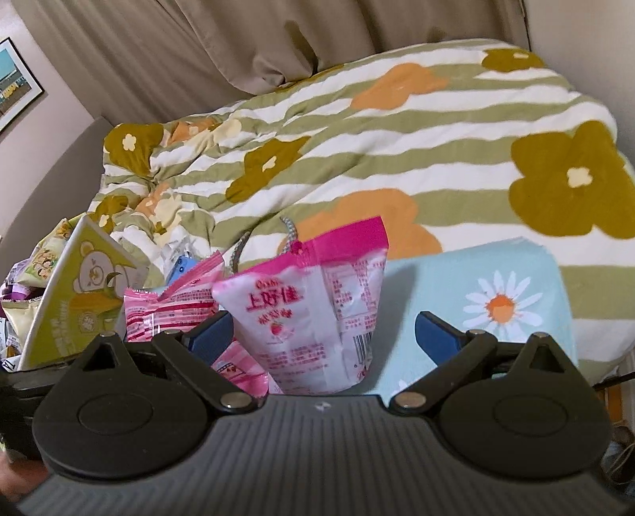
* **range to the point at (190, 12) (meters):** 0.78
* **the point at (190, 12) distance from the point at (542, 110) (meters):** 1.19
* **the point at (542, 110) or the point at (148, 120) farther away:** point at (148, 120)
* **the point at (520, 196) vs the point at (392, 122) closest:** point at (520, 196)
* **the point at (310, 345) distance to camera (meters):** 0.14
